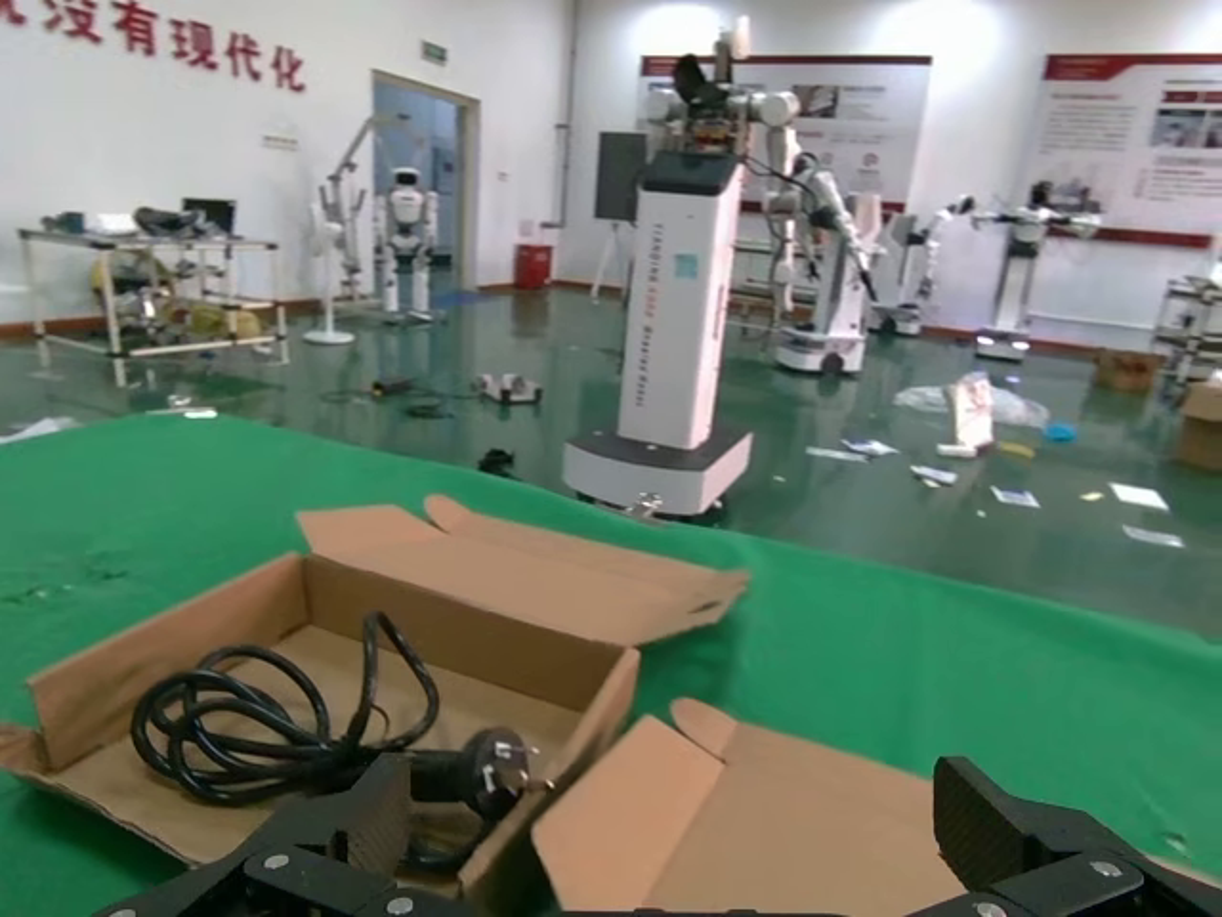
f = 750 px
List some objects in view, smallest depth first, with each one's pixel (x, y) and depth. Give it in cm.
- open cardboard box: [709, 812]; 35.1 cm
- black power cable: [170, 734]; 37.3 cm
- open cardboard box: [537, 633]; 45.0 cm
- white humanoid robot: [667, 446]; 261.0 cm
- white paper sheet: [1125, 493]; 340.6 cm
- black monitor: [222, 214]; 433.4 cm
- clear plastic bag: [1009, 407]; 451.1 cm
- white metal workbench: [214, 255]; 486.5 cm
- white humanoid robot: [835, 342]; 521.7 cm
- red and white poster: [1135, 142]; 552.4 cm
- white humanoid robot: [405, 224]; 604.6 cm
- white humanoid robot: [1007, 339]; 605.3 cm
- red and white poster: [862, 117]; 628.1 cm
- white humanoid robot: [915, 251]; 629.1 cm
- red box: [533, 262]; 723.8 cm

